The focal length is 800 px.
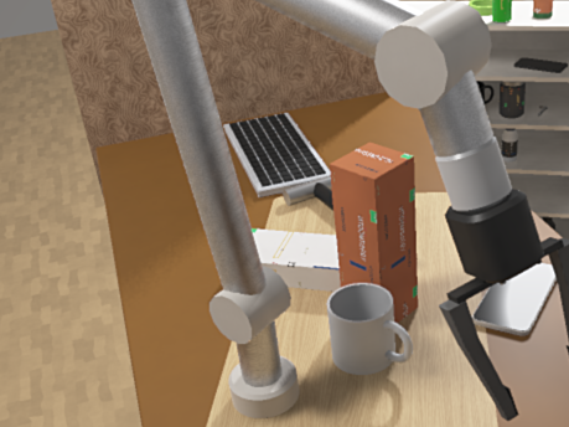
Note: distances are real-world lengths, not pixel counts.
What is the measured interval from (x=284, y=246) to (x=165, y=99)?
0.415m

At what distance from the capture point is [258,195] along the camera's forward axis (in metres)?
1.334

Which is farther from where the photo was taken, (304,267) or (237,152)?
(237,152)

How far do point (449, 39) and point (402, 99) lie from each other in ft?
0.178

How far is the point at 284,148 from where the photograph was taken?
1.452 m

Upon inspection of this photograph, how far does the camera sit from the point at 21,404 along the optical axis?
212.1 centimetres

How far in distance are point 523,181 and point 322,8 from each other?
2090 millimetres

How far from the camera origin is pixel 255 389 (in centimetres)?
87.4

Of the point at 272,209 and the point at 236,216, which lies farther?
the point at 272,209

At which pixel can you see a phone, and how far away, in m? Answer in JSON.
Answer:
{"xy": [516, 302], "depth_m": 0.996}

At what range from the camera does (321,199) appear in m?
1.277

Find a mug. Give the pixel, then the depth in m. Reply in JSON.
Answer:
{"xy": [365, 338], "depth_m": 0.898}

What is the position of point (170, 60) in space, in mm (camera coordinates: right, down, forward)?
(-100, -135, 724)

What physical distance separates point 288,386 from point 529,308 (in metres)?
0.331

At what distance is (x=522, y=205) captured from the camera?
0.571m

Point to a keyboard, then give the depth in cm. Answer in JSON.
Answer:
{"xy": [275, 153], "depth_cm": 143.8}

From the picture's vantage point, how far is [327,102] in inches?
65.45

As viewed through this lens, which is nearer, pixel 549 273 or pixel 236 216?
pixel 236 216

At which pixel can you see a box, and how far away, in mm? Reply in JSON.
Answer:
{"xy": [377, 222], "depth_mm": 906}

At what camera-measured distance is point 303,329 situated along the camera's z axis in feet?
3.324

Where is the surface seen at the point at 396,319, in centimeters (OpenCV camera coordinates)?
(14.0, 13.4, 99.5)
